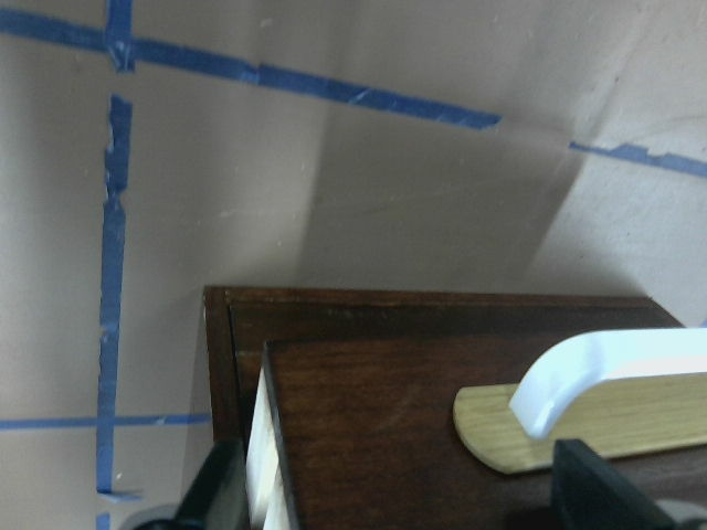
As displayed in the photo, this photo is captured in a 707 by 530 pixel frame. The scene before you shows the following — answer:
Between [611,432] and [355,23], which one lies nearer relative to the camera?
[611,432]

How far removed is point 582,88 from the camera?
27.6 cm

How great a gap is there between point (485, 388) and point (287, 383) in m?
0.082

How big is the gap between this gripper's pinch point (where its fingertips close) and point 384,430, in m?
0.029

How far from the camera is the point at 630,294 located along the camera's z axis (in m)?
0.399

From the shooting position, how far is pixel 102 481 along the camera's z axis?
1.192 ft

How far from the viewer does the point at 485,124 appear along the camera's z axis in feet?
0.895

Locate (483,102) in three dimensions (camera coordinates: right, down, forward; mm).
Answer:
(65, -85, 265)

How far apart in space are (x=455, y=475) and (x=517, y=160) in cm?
18.4

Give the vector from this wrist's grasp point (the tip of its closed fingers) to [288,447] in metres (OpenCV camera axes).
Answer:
(-0.035, 0.004, 0.014)

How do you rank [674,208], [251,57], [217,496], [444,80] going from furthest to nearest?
1. [674,208]
2. [444,80]
3. [251,57]
4. [217,496]

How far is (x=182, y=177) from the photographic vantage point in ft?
0.805

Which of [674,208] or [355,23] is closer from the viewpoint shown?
[355,23]

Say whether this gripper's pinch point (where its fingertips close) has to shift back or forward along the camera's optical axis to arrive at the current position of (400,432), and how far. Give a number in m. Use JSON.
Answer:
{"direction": "forward", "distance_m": 0.030}

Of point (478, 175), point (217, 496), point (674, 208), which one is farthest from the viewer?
point (674, 208)

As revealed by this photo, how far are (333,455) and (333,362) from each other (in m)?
0.044

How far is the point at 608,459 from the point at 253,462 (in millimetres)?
135

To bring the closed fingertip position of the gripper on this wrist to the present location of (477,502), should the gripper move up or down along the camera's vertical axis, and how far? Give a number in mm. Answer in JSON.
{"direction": "down", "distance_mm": 22}

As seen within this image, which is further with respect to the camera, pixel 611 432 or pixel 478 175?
pixel 478 175

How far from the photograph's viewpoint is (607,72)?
0.898 ft

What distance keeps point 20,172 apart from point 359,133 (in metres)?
0.155

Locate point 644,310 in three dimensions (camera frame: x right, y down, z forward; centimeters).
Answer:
(21.9, 3.3, 39.0)

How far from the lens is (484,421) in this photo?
0.197 metres

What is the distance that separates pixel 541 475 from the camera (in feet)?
0.616

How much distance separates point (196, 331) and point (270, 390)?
0.126 metres

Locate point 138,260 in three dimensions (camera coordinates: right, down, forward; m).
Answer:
(-0.113, -0.004, 0.266)

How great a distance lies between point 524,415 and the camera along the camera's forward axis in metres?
0.195
